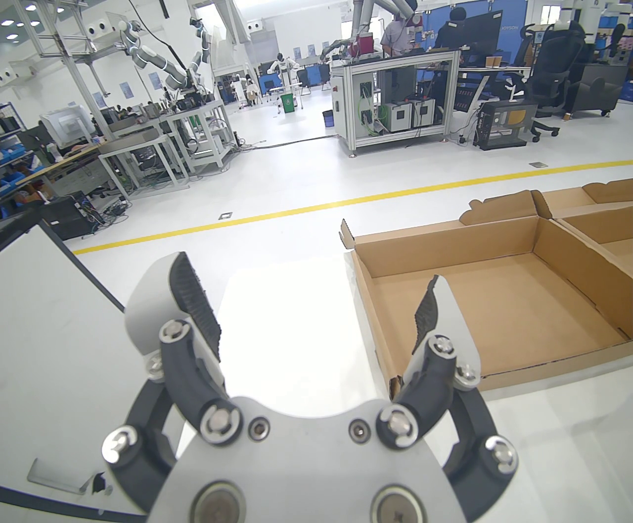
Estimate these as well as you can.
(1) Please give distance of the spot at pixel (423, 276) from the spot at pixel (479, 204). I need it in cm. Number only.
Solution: 30.2
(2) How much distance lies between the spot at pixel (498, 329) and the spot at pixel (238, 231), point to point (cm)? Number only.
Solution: 197.5
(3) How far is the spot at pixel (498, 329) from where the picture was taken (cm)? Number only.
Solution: 29.9
